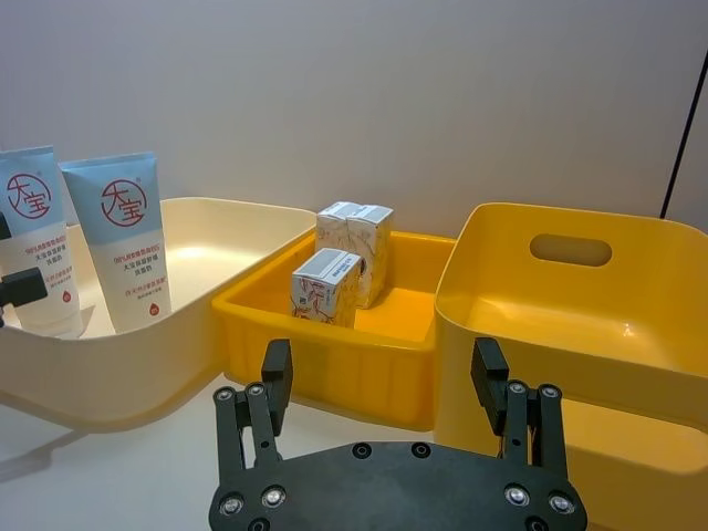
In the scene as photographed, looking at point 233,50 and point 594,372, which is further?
point 233,50

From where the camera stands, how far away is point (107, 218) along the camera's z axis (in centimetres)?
33.9

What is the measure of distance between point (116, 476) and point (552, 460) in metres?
0.270

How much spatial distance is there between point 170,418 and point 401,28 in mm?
427

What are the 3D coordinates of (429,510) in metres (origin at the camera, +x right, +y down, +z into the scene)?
(0.018, 0.059, 0.105)

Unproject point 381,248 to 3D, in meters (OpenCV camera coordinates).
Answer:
(0.027, -0.019, 0.468)

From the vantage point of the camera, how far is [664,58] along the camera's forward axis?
0.383 meters

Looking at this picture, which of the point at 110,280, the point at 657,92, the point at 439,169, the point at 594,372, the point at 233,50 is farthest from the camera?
the point at 233,50

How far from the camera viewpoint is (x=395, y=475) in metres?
0.114

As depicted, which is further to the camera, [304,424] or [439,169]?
[439,169]

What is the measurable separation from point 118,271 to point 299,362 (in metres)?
0.166

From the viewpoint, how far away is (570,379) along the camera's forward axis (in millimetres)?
219

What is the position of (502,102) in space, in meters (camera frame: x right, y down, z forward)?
(0.150, -0.167, 0.442)

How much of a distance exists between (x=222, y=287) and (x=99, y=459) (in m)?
0.144

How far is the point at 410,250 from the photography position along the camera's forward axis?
1.672ft

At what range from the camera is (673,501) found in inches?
8.69

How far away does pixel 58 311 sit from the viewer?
0.391m

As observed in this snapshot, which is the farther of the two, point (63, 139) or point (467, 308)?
point (63, 139)

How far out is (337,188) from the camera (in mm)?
544

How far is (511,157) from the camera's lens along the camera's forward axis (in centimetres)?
45.8

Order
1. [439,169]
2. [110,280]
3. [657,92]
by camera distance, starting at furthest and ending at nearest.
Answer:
[439,169] > [657,92] > [110,280]

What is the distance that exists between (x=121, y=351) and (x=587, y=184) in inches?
17.46

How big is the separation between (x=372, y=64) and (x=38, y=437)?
1.485 ft
